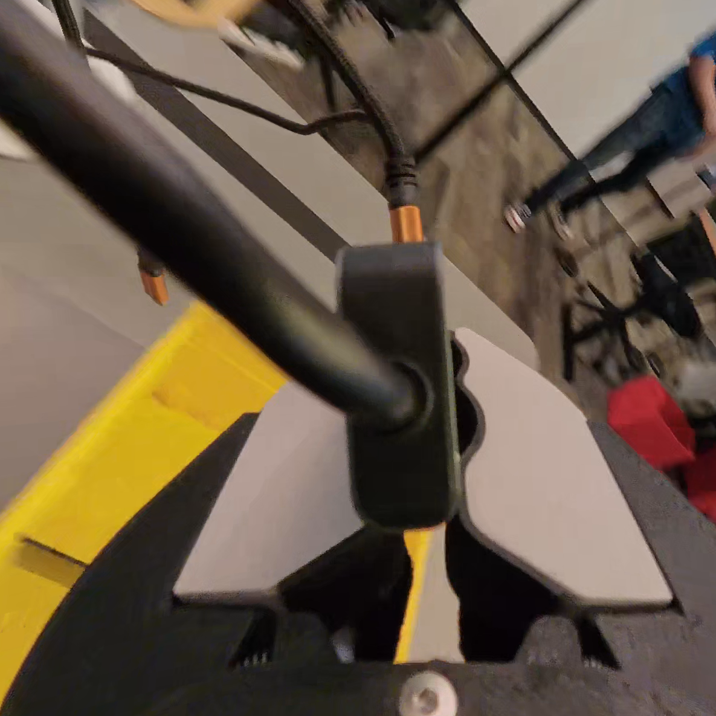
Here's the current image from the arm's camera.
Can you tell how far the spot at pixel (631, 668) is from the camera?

5.1 cm

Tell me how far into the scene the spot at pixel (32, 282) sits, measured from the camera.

36.6 cm

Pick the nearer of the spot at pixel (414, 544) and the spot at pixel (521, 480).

The spot at pixel (521, 480)

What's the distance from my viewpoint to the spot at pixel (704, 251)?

215.2 cm

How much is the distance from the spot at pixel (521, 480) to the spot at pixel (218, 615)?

4.8 cm

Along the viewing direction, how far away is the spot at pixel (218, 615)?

6.3 cm

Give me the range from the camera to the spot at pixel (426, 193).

232.0 cm

